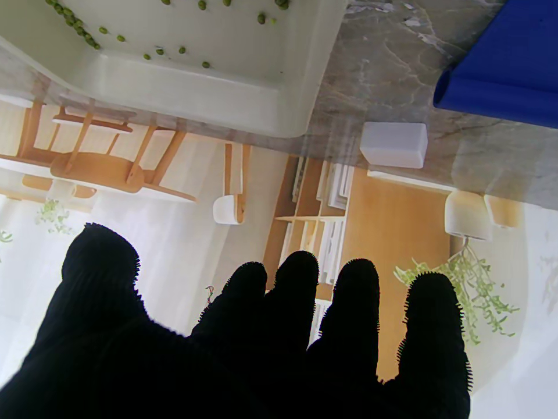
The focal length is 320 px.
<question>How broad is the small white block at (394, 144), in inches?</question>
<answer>I'd say 2.5 in.</answer>
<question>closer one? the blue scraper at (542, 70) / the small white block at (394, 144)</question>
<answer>Pretty sure it's the blue scraper.</answer>
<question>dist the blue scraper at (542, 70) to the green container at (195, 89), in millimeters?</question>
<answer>Close to 249 mm.</answer>
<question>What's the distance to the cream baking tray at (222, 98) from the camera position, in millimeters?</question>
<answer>The cream baking tray at (222, 98) sits about 290 mm away.</answer>
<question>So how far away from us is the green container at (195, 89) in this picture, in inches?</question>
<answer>Looks like 11.5 in.</answer>
